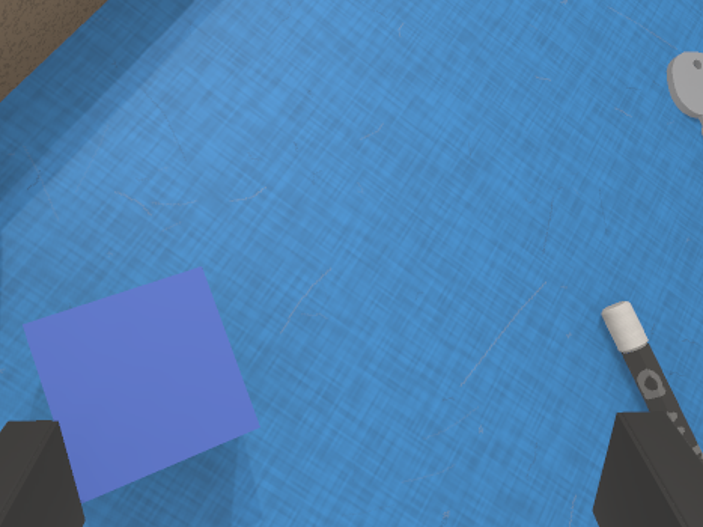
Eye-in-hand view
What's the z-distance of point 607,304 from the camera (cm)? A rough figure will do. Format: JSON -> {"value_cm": 21}
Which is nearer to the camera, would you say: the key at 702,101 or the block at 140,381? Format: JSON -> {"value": "block"}
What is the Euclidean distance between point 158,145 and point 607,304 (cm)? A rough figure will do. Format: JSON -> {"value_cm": 15}
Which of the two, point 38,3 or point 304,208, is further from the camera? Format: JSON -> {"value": "point 304,208"}
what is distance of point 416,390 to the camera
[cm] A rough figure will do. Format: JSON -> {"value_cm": 19}
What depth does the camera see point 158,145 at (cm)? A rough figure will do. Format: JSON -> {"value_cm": 18}
